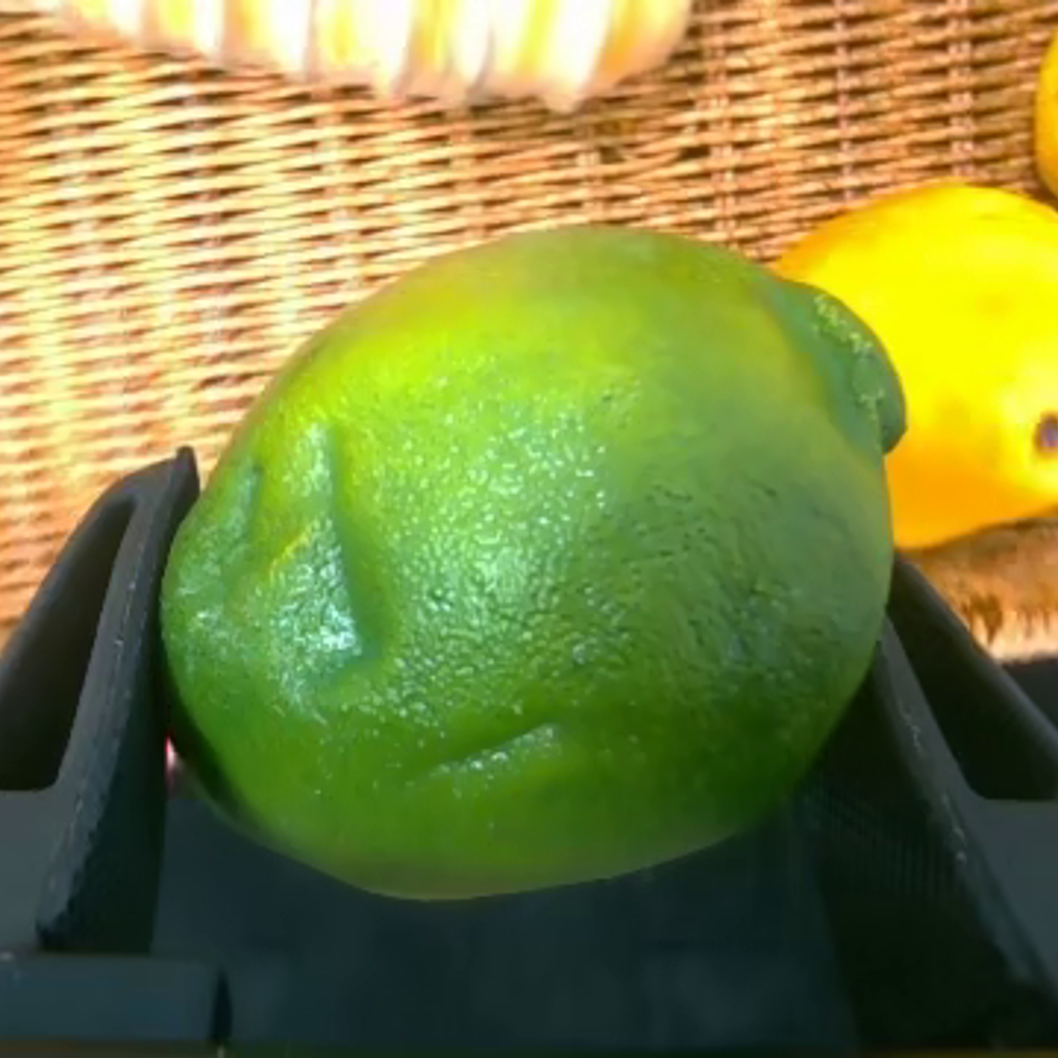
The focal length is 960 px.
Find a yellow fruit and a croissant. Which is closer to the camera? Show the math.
Yellow fruit: at (956, 263), depth ≈ 16.0 cm
Croissant: at (448, 48), depth ≈ 18.2 cm
Comparison: 16.0 < 18.2
Closer: yellow fruit
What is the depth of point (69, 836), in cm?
7.5
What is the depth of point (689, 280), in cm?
8.5
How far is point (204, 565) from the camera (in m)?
0.093
